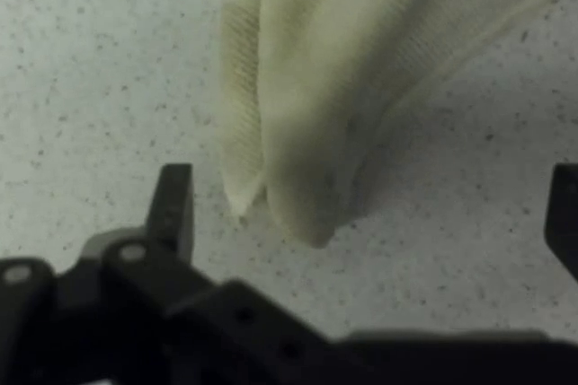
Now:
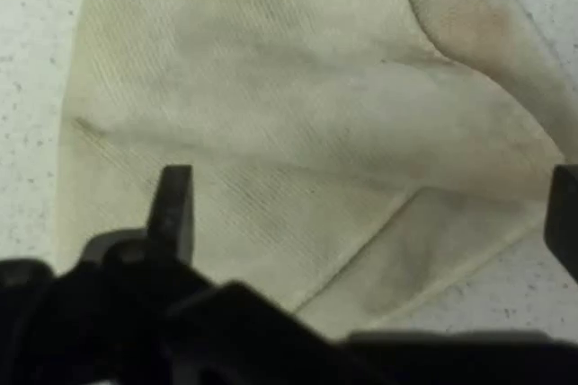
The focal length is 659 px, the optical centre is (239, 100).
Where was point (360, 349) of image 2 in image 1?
on the gripper
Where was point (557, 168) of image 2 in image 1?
on the gripper
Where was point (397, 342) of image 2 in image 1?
on the gripper
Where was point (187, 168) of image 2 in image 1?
on the gripper
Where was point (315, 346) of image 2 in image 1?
on the gripper
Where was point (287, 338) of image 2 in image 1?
on the gripper
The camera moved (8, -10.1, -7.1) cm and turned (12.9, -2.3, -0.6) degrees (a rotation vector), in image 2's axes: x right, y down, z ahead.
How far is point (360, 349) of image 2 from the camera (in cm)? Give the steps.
In image 1: it moves with the camera, so can't triangulate
Depth ~ 9.2 cm
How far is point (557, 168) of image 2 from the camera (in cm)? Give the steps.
In image 1: it moves with the camera, so can't triangulate
Depth ~ 15.7 cm
